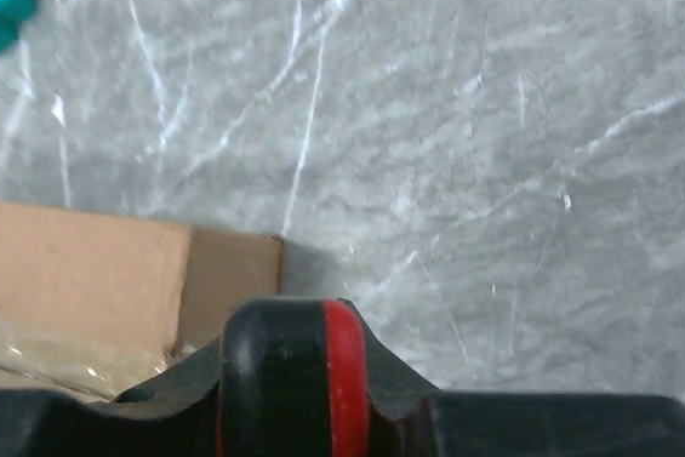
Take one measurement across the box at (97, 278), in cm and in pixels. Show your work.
True span: about 5.7 cm
Edge pixels: (90, 340), (105, 214)
Apparent span = sqrt((105 - 90)^2 + (340 - 214)^2) = 127 px
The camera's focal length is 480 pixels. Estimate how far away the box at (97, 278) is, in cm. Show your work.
Depth = focal length * true span / apparent span = 480 * 5.7 / 127 = 21.5 cm
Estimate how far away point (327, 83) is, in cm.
29.9
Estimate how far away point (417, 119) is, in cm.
28.0
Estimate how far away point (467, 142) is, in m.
0.270
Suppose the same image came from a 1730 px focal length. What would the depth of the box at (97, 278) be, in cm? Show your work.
Depth = focal length * true span / apparent span = 1730 * 5.7 / 127 = 77.6 cm
